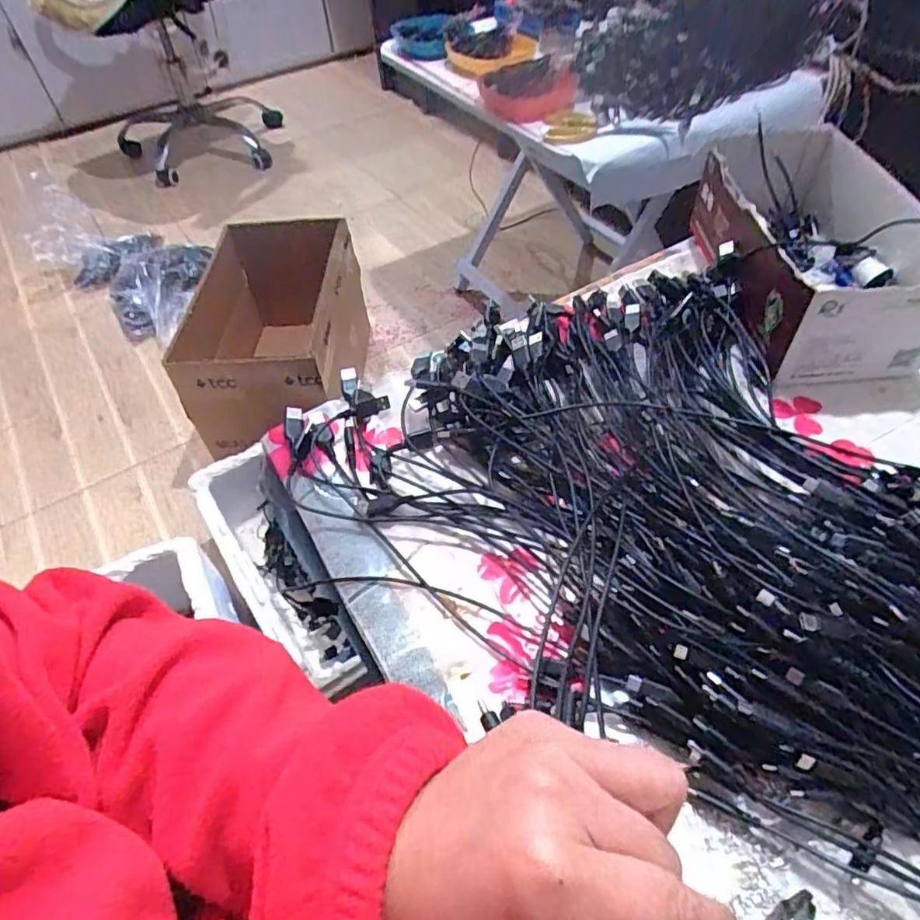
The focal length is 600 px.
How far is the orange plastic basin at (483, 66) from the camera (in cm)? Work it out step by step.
Endpoints: (446, 60), (537, 49)
Physical size ~ 15.2 cm
Size in the image = sqrt((537 - 446)**2 + (60 - 49)**2) = 92 px
Depth = focal length * physical size / size in the image = 600 * 15.2 / 92 = 99.1 cm
